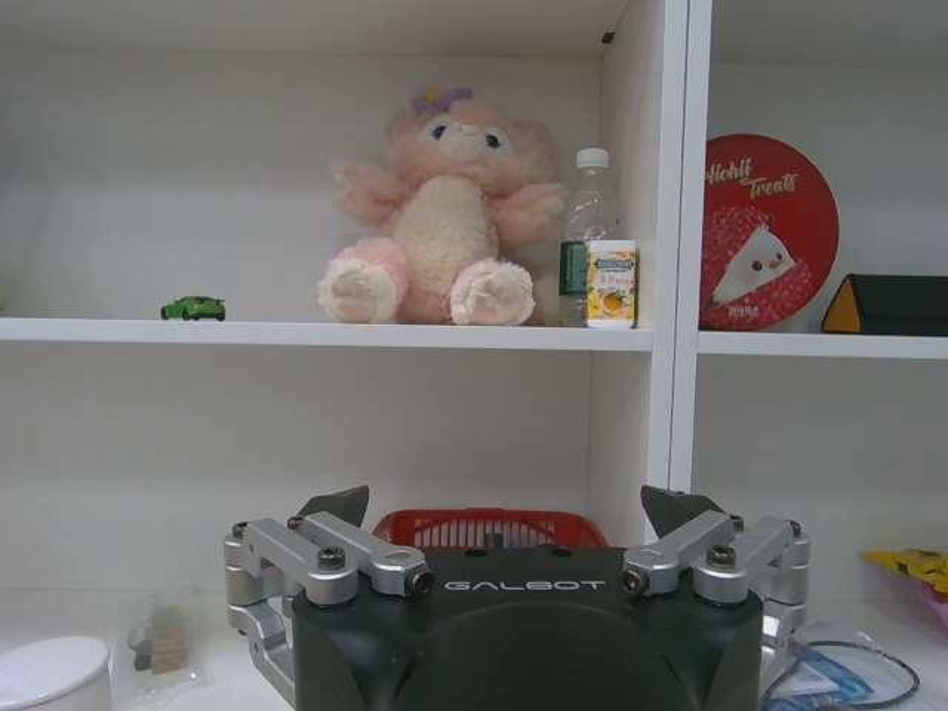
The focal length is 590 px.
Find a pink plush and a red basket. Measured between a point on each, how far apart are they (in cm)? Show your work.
Pink plush: pixel (465, 193), depth ≈ 60.0 cm
Red basket: pixel (442, 529), depth ≈ 72.8 cm
Offset across the image ≈ 38.4 cm
Depth offset = 72.8 − 60.0 = 12.8 cm
Straight-line distance = √(offset across the image² + depth offset²) = √(38.4² + 12.8²) = 40.5 cm
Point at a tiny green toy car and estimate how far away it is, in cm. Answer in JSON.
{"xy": [188, 307], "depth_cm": 57.0}
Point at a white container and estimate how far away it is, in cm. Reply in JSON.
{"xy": [51, 674], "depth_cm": 41.2}
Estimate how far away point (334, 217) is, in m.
0.717
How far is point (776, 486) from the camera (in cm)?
74.8
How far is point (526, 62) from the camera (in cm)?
70.1
